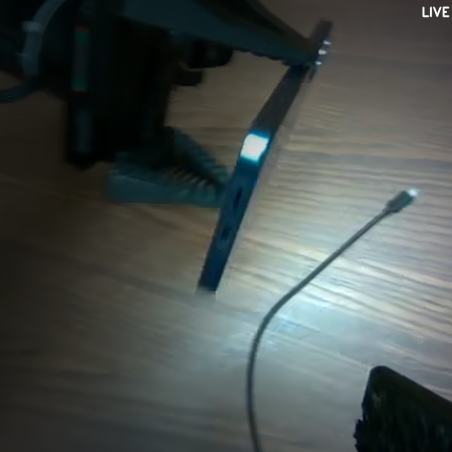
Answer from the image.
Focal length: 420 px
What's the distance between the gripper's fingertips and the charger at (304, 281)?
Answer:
It measures 310 mm.
